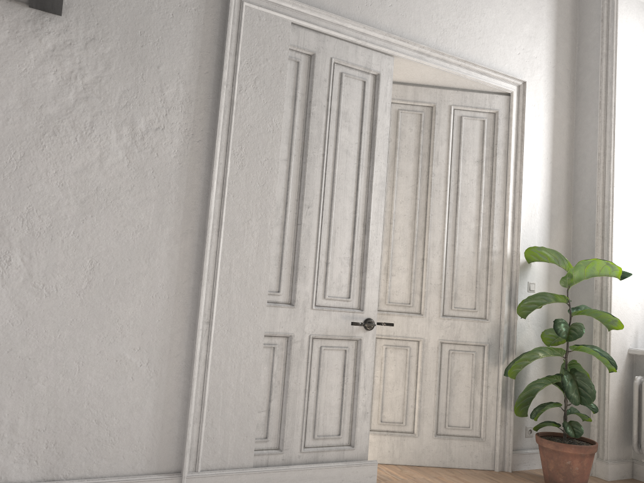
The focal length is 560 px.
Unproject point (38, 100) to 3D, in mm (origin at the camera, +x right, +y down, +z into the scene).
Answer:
(-1416, -725, 2782)

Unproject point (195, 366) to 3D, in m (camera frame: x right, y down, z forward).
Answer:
(-0.69, 0.66, 3.03)

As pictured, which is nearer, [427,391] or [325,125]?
[325,125]

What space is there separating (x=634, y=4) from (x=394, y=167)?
2.40m

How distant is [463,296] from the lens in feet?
13.6

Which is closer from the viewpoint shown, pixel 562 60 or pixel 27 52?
pixel 27 52

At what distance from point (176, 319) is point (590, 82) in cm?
374

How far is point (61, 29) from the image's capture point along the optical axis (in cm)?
285

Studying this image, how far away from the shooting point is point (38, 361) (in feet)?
8.91

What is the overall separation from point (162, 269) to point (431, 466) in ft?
7.86

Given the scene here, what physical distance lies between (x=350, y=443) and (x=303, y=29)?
2631 millimetres

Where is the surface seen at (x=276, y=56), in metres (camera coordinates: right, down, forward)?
(-0.28, -1.15, 3.40)

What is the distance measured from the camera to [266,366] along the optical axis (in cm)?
329

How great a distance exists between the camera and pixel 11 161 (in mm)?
2714

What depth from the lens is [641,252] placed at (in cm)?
433

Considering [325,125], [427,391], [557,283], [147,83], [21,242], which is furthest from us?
[557,283]

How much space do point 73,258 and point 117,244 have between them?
0.22 m

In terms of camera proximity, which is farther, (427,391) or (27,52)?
(427,391)

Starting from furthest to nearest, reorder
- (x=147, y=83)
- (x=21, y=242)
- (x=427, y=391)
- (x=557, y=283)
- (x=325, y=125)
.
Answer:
(x=557, y=283), (x=427, y=391), (x=325, y=125), (x=147, y=83), (x=21, y=242)

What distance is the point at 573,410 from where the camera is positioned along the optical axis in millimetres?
3899

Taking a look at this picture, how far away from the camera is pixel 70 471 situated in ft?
9.02

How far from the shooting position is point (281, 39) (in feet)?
11.2

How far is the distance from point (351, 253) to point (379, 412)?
1232 mm
